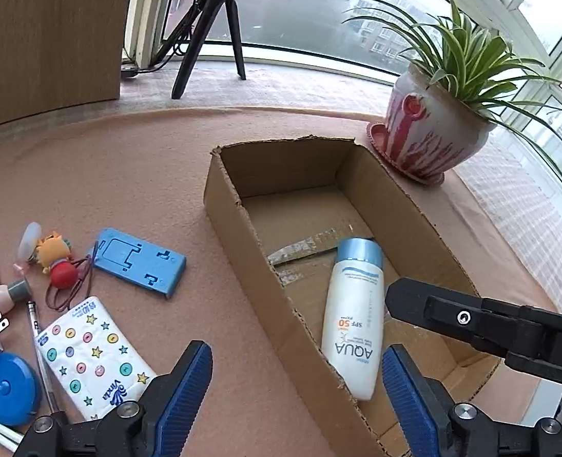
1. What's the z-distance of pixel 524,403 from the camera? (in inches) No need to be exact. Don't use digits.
nine inches
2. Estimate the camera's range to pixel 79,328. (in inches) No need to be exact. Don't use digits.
six inches
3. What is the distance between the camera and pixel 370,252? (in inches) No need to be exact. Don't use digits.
ten inches
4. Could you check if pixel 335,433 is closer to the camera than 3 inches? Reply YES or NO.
NO
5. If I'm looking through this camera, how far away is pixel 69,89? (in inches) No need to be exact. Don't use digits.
twelve inches
